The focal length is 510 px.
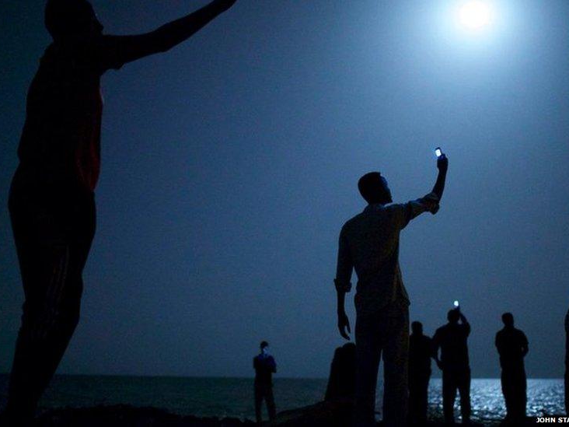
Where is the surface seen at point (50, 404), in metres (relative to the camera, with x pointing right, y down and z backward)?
(-22.07, 18.14, -49.15)

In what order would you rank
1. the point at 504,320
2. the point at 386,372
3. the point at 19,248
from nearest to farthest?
the point at 19,248
the point at 386,372
the point at 504,320

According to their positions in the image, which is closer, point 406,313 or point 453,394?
point 406,313

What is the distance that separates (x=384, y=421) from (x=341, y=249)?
1.35 meters

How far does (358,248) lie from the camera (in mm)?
3895

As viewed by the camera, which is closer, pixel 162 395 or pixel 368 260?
pixel 368 260

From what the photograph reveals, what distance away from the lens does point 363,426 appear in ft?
11.9

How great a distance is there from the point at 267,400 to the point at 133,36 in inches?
606

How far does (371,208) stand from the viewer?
3.94m

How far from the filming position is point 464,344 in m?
10.8

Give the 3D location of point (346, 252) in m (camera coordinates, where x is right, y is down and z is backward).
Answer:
(0.51, 0.32, -4.11)

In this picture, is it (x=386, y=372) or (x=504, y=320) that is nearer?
(x=386, y=372)

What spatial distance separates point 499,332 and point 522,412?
63.1 inches

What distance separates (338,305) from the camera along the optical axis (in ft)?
13.7

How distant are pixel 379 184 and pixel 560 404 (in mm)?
63739

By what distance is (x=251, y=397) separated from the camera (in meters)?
79.9

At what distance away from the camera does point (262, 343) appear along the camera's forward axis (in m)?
16.9

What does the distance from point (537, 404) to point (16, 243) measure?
6605 centimetres

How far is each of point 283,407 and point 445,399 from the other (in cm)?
4560

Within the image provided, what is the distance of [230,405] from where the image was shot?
5467cm

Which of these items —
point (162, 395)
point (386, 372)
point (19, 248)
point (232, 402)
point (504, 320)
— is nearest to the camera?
point (19, 248)

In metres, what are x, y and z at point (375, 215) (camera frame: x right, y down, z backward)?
(0.70, 0.01, -3.81)

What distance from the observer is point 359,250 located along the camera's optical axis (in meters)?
3.88
